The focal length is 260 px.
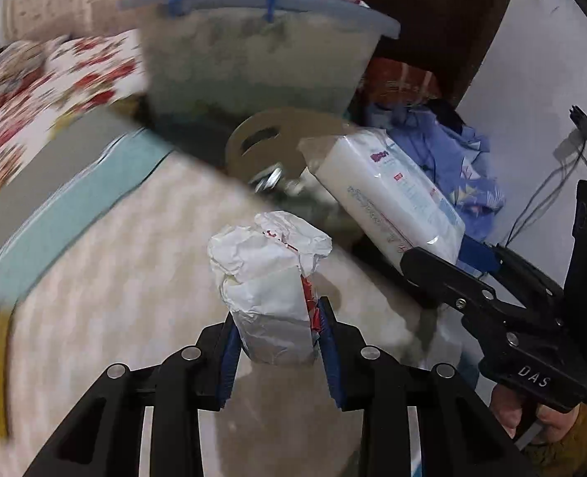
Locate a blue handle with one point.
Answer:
(270, 4)

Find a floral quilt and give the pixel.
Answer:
(31,104)

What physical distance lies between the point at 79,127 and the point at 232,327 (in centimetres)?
38.1

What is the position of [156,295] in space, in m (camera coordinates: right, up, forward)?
(-0.095, -0.039, 0.155)

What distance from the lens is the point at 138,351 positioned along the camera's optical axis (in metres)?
0.13

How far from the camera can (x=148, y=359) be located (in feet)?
0.43

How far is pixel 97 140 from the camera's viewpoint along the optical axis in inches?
9.20

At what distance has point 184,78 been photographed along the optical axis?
35.2cm

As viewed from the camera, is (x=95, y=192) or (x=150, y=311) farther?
(x=95, y=192)

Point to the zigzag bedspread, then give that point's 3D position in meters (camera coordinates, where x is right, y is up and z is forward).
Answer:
(122,299), at (-0.120, -0.042, 0.147)

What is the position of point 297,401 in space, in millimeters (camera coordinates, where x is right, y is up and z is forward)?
(3, -101, 136)

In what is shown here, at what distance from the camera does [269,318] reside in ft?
0.30

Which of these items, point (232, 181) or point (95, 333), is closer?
point (95, 333)

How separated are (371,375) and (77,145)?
0.38 metres

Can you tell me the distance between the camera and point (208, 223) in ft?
0.64

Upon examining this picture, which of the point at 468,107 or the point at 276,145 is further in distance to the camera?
the point at 468,107

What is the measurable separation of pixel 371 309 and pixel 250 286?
12.4 cm

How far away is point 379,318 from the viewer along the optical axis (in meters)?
0.18

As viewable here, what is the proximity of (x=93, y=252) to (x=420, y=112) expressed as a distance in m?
0.89

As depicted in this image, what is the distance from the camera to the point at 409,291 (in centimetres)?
19.3
